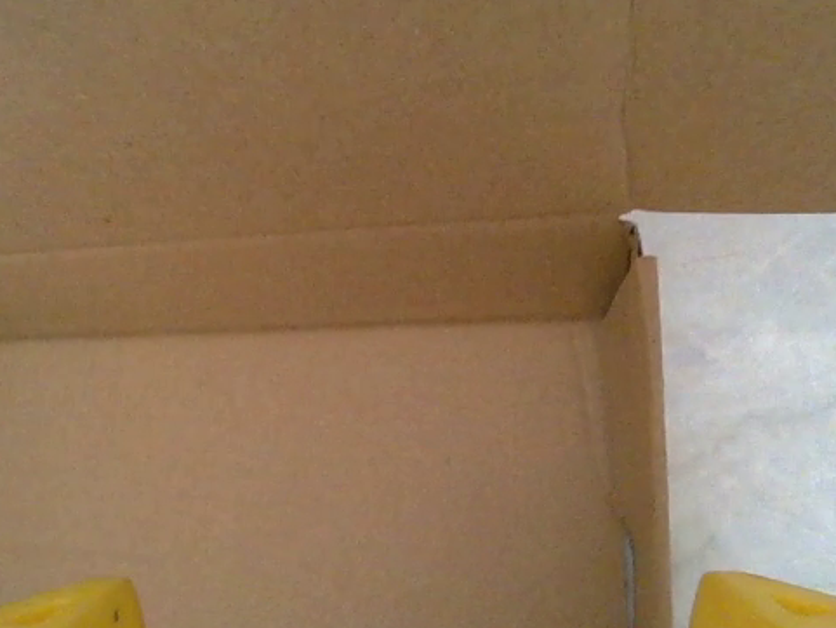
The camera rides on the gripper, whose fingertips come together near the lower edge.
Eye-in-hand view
<question>The box at pixel <259, 272> — how far ahead of the fingertips along the approach axis? I need it in centimeters. Return JSON.</question>
<answer>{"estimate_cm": 11.6}</answer>
<question>What horizontal-and-vertical displacement aligns the gripper with the box at pixel <259, 272>? I need it in centimeters. Return JSON. Positive means left and up.</question>
<answer>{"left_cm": 4.3, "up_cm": 0.8}</answer>
